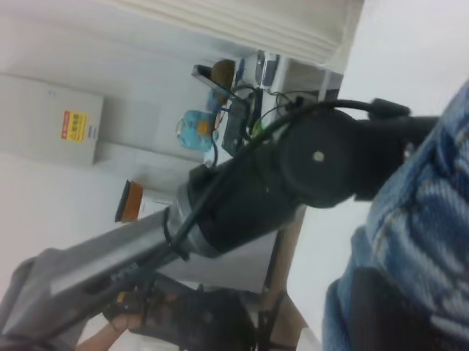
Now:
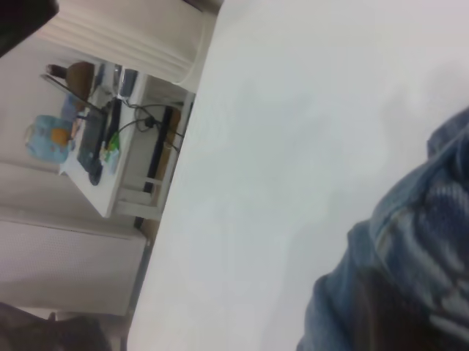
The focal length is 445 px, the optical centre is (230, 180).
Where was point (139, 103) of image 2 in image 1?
[280, 90]
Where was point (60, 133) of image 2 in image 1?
[205, 125]
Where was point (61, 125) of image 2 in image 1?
[207, 118]
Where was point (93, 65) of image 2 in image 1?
[234, 62]
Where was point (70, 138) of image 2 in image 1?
[214, 129]
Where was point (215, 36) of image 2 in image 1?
[362, 16]
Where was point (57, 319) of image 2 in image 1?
[205, 290]
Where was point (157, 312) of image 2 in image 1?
[312, 256]
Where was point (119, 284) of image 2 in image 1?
[257, 264]
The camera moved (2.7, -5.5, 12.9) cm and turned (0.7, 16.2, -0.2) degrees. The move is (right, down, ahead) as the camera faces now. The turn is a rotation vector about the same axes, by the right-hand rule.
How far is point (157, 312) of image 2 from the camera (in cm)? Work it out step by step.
In image 1: (312, 256)
Lens distortion: small
Corrected for the turn = (312, 256) rotated by (-0.7, -16.2, 0.2) degrees = (185, 261)
Disparity in y = 261 - 312 = -51 px
Pixels from centre = 261 - 180 = 81 px
Depth = (focal length * move down - pixels from centre * move ahead) / disparity = (445 * (-5.5) - 81 * 12.9) / (-51) = (-2447.5 - 1044.9) / (-51) = -3492.4 / (-51) = 68.5 cm
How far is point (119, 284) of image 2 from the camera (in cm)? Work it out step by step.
In image 1: (257, 264)
Lens distortion: small
Corrected for the turn = (257, 264) rotated by (-0.7, -16.2, 0.2) degrees = (129, 272)
Disparity in y = 272 - 284 = -12 px
Pixels from centre = 272 - 180 = 92 px
Depth = (focal length * move down - pixels from centre * move ahead) / disparity = (445 * (-5.5) - 92 * 12.9) / (-12) = (-2447.5 - 1186.8) / (-12) = -3634.3 / (-12) = 302.9 cm
